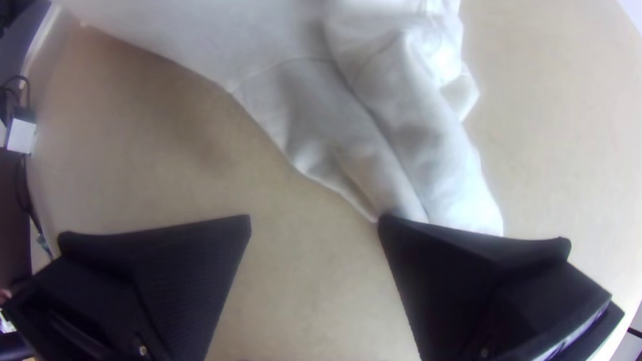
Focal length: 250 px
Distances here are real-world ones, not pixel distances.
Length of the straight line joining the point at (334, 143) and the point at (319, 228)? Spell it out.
Five centimetres.
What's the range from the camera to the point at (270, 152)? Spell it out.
Fourteen centimetres.
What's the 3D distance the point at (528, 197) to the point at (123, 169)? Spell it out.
Twenty-eight centimetres.
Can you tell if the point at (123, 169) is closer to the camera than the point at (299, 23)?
No.
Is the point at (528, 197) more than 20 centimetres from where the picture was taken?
No.
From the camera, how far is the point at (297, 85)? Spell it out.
Twelve centimetres.
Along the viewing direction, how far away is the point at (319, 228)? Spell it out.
Thirteen centimetres.
